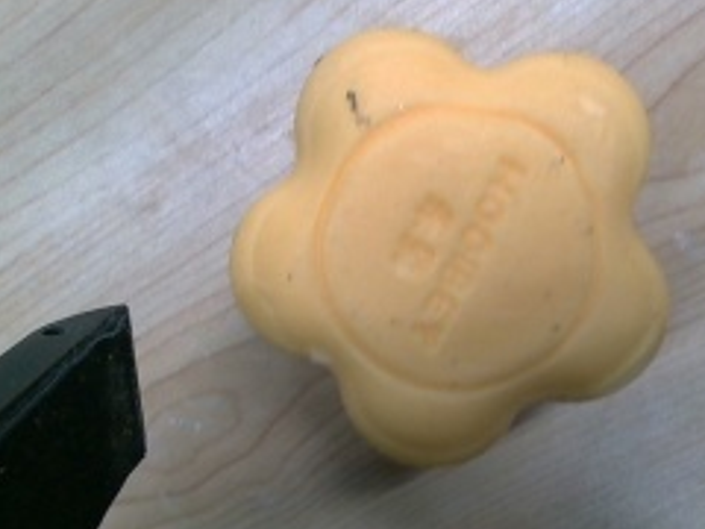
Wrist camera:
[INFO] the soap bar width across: 5.8 cm
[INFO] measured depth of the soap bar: 8.6 cm
